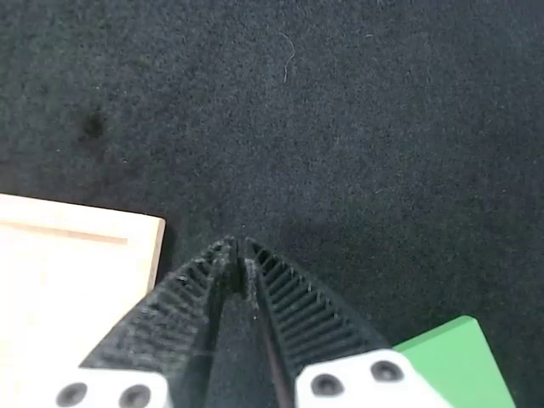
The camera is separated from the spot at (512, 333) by 15.0 centimeters.
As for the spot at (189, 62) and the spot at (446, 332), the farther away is the spot at (189, 62).
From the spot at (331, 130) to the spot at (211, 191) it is 5.6 centimeters.
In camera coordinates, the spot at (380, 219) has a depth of 15.5 centimeters.
